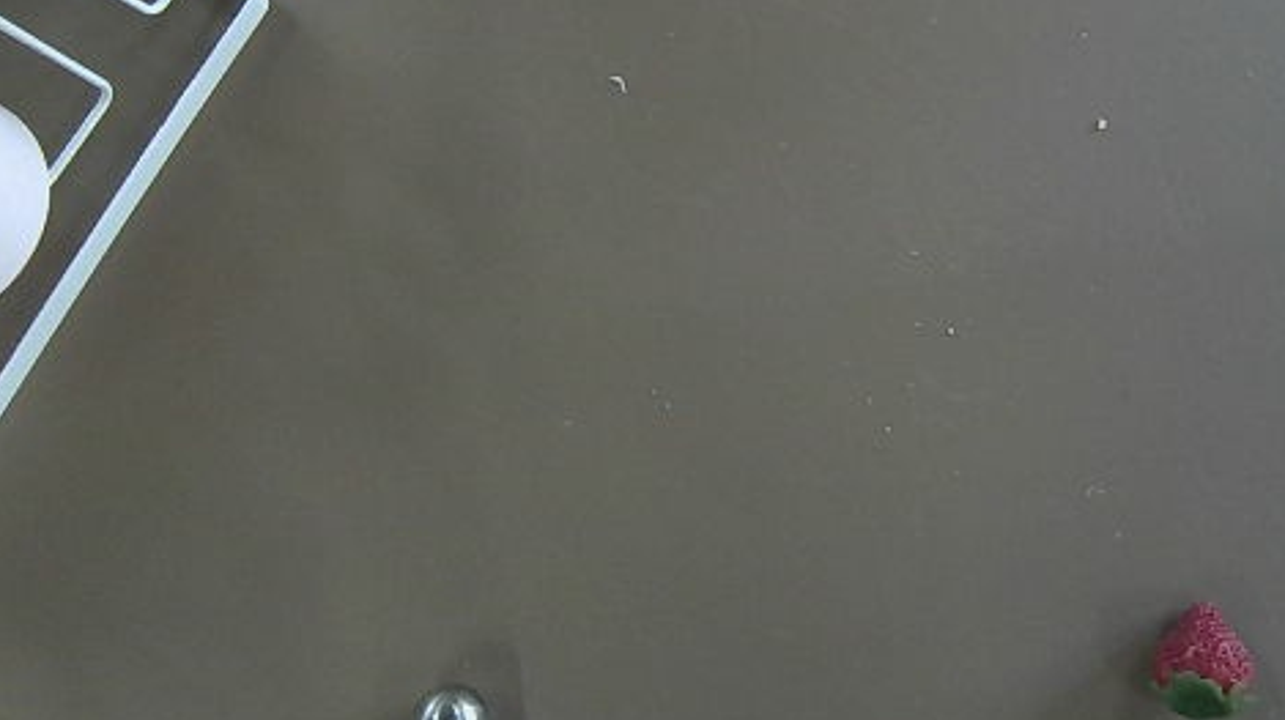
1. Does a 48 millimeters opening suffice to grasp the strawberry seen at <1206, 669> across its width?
yes
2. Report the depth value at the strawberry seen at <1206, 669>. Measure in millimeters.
Maybe 416 millimeters.
